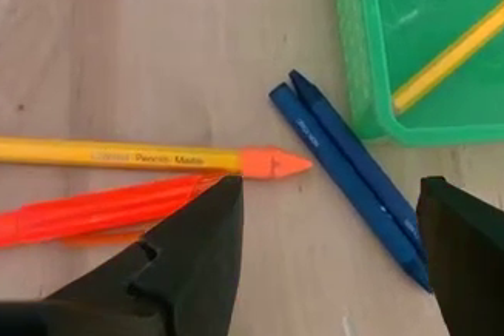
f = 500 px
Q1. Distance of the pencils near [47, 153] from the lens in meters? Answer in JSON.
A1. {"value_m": 0.157}

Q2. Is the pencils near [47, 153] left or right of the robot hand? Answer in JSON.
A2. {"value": "left"}

